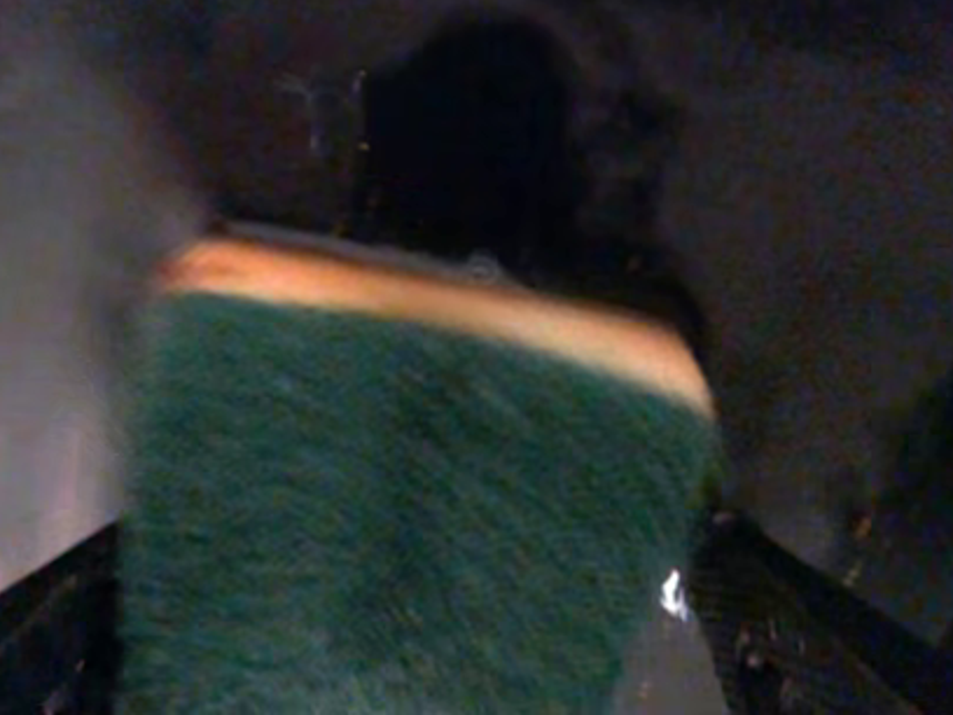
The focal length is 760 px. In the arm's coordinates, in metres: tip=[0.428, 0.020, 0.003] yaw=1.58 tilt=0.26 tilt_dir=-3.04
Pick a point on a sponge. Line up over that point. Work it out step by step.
Sponge: pixel (412, 484)
Where the gripper would land: (420, 564)
Error right in the picture: about -0.001 m
Error up in the picture: about 0.016 m
Picture right, in the arm's axes = (cos(yaw), sin(yaw)) = (cos(1.58), sin(1.58)) = (-0.009, 1.000)
Picture up, in the arm's axes = (-sin(yaw), cos(yaw)) = (-1.000, -0.009)
Move = error right * picture right + error up * picture up = -0.001 * (-0.009, 1.000) + 0.016 * (-1.000, -0.009) = (-0.016, -0.001) m
Target = tip + move = (0.428, 0.020) + (-0.016, -0.001) = (0.412, 0.019) m
Distance to move = sqrt((-0.016)^2 + (-0.001)^2) = 0.016 m
Lined up to begin with (within 0.02 m)? 0.016 < 0.02, so yes
